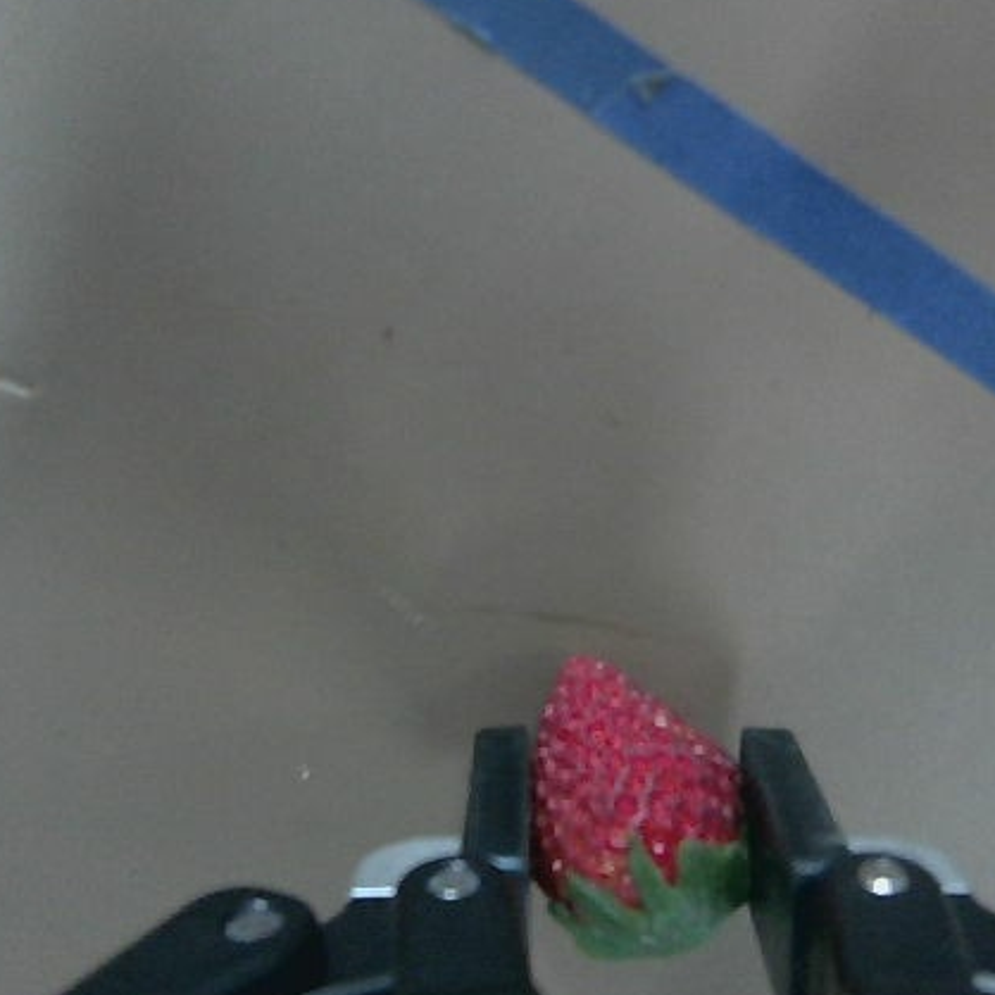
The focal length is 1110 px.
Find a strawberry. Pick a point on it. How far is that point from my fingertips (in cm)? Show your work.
Where the fingertips would meet: pixel (637, 802), depth: about 15.9 cm
Strawberry: pixel (631, 805), depth: about 13.9 cm
Forward = object depth - fingertip depth = 13.9 - 15.9 = -2.0 cm
Right of the fingertips: about -0.2 cm
Down from the fingertips: about -0.4 cm
Straight-line distance = sqrt(forward^2 + right^2 + down^2) = sqrt((-2.0)^2 + (-0.2)^2 + (-0.4)^2) = 2.0 cm
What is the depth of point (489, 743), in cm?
15.3
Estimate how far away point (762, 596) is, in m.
0.152
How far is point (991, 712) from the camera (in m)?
0.157
